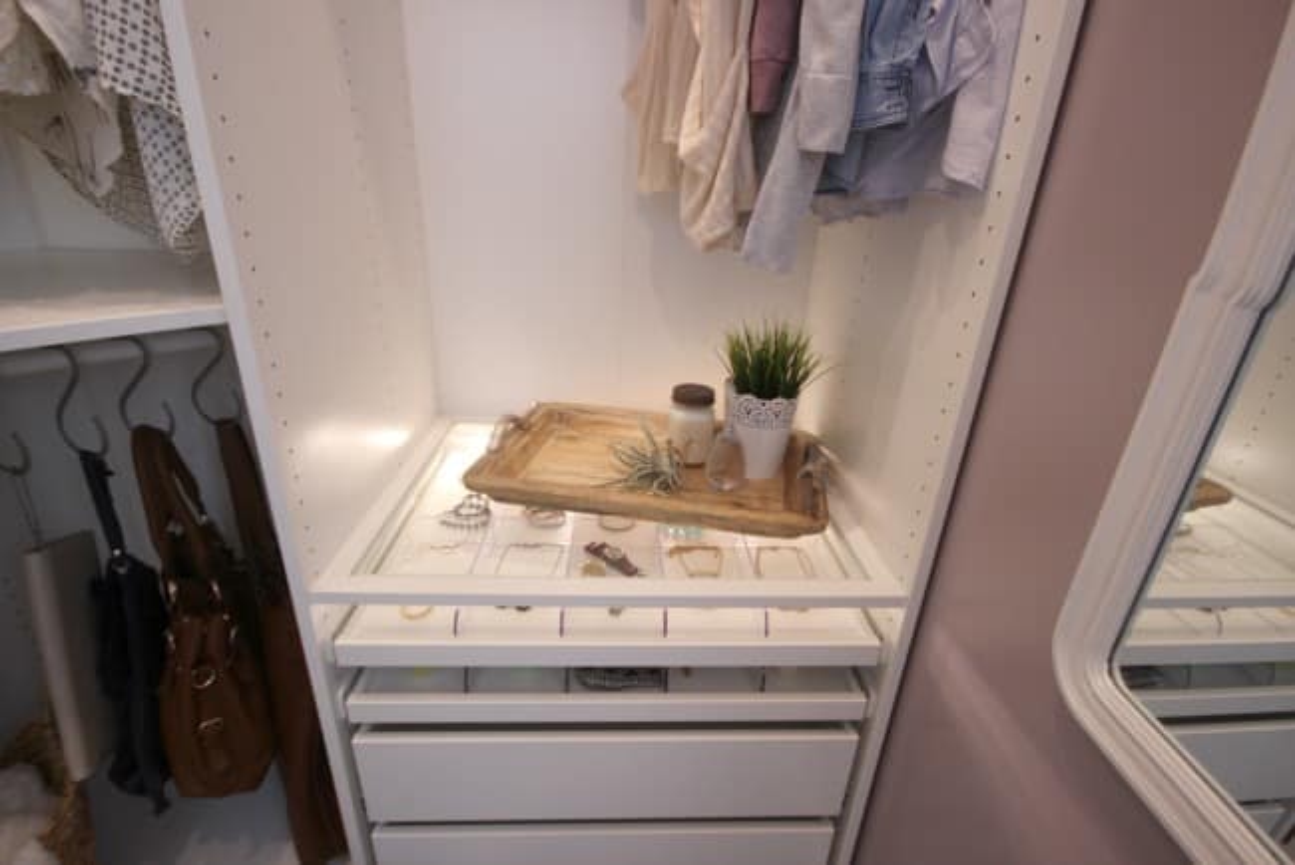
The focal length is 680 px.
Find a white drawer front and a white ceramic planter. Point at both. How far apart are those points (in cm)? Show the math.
White drawer front: pixel (602, 772), depth: about 92.0 cm
White ceramic planter: pixel (762, 431), depth: about 99.9 cm
Gap across the image: about 51.2 cm
Depth gap = 99.9 - 92.0 = 7.9 cm
Distance = sqrt(gap across the image^2 + depth gap^2) = sqrt(51.2^2 + 7.9^2) = 51.8 cm
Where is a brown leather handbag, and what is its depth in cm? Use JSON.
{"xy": [204, 638], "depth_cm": 89.3}
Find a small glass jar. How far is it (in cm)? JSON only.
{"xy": [692, 421], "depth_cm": 104.2}
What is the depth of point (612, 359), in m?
1.27
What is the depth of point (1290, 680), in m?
0.49
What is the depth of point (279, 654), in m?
0.95
